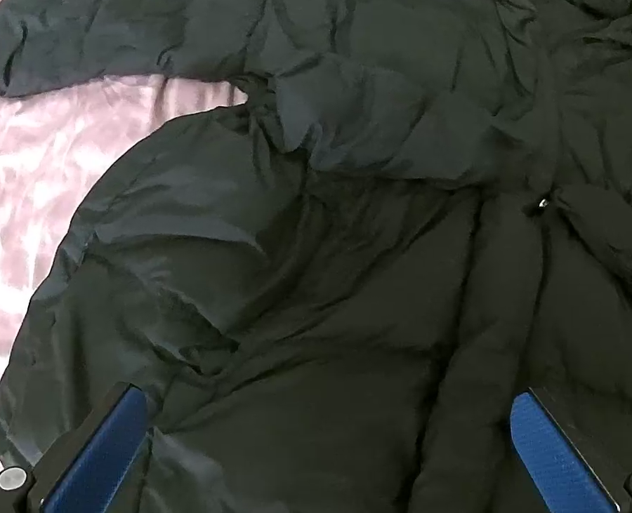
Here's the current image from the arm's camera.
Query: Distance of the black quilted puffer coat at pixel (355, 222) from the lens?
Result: 0.309 m
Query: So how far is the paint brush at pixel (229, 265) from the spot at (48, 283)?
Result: no paint brush in view
